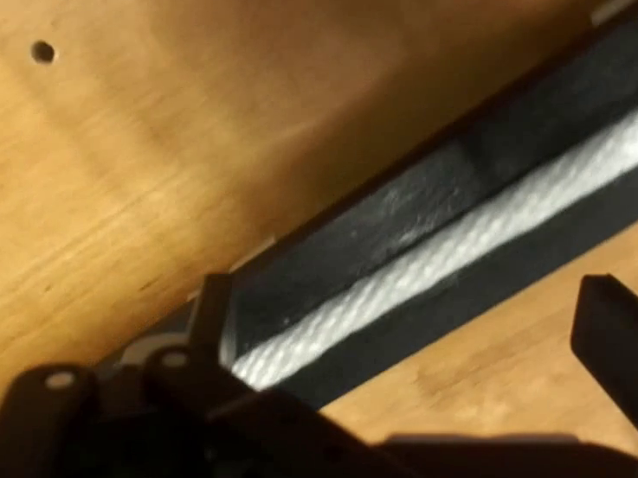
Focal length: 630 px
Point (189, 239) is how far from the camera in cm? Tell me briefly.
Somewhere near 29 cm.
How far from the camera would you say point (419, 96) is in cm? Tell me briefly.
Roughly 27 cm.
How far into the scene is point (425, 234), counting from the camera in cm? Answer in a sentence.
It's roughly 24 cm from the lens.
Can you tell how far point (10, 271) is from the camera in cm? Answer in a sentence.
Its depth is about 29 cm.
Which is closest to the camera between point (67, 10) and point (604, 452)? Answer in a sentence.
That would be point (604, 452).
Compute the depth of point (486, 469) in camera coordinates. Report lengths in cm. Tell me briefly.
9 cm or so.
